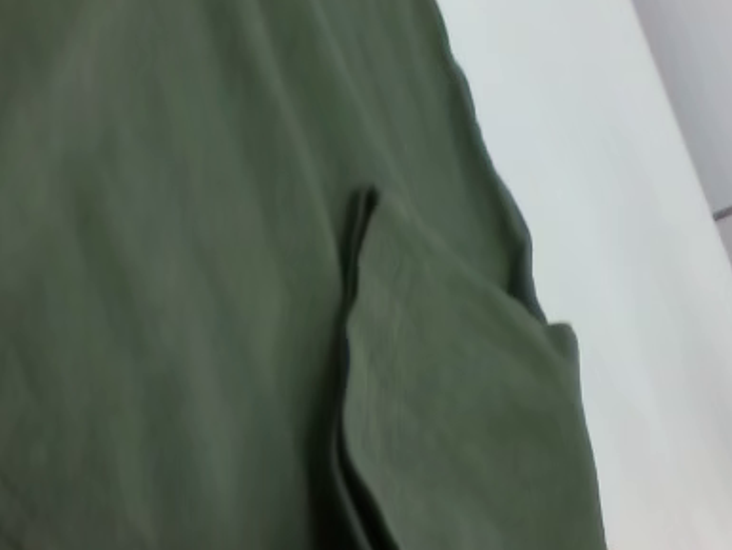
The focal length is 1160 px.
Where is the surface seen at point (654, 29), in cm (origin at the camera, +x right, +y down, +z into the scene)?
(16.6, -14.2, 69.4)

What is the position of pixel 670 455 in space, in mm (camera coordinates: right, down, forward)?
(115, 69, 453)

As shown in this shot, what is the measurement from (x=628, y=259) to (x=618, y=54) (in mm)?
156

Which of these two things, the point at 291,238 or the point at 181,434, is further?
the point at 291,238

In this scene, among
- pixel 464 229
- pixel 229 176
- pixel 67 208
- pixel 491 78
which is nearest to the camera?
pixel 67 208

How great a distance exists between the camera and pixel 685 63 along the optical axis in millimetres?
688

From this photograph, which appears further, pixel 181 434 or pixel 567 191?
pixel 567 191

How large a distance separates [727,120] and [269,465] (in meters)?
0.513

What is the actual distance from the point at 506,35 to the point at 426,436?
0.237 metres

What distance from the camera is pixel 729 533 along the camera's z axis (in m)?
0.478

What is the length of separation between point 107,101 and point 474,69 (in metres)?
0.216

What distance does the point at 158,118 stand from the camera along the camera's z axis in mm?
244

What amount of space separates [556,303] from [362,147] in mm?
139

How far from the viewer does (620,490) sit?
397 millimetres

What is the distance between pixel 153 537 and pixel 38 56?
93 millimetres

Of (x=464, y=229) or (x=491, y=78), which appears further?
(x=491, y=78)

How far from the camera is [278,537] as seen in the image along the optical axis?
22.7 centimetres

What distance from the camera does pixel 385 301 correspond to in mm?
278

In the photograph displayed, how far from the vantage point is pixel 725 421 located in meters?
0.533

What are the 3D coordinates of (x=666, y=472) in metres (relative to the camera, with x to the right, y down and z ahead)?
(0.111, 0.074, 0.441)

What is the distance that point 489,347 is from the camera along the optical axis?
31.5 centimetres

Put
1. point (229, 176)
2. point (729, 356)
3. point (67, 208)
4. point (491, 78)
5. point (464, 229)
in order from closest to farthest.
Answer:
point (67, 208), point (229, 176), point (464, 229), point (491, 78), point (729, 356)

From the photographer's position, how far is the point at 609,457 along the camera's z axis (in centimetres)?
39.7
